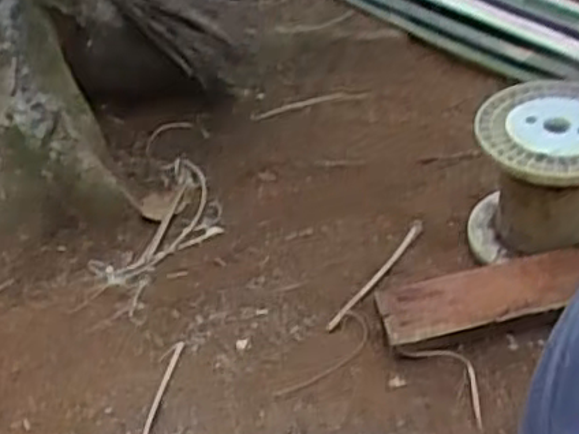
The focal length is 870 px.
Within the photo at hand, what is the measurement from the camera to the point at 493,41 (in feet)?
5.90

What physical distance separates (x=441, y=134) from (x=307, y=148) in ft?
0.79

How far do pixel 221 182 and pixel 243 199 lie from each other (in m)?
0.06

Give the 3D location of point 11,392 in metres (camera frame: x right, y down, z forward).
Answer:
(-0.371, 0.234, 1.142)

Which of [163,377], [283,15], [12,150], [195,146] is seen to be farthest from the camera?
[283,15]

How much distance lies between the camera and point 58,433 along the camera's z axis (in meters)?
1.09

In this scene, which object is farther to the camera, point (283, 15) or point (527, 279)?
point (283, 15)

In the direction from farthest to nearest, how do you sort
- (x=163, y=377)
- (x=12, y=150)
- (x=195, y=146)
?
(x=195, y=146) → (x=12, y=150) → (x=163, y=377)

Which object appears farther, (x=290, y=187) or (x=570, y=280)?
(x=290, y=187)

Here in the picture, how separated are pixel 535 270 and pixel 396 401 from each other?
0.862ft

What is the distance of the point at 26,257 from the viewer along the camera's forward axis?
1.38m

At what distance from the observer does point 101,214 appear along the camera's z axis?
1431 mm

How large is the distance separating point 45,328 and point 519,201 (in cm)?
67.8

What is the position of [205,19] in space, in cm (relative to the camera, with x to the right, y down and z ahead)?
(-15.4, -36.2, 160.5)

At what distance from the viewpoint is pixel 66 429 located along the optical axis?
3.588ft

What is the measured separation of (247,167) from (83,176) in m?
0.28

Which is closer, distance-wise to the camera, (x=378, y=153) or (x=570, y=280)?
(x=570, y=280)

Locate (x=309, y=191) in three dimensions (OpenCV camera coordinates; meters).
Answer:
(0.033, -0.042, 1.467)

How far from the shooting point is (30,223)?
4.584 feet

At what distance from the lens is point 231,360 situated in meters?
1.17

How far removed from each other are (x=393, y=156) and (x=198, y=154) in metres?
0.34

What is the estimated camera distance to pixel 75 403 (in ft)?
3.68

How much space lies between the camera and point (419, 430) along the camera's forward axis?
3.426ft
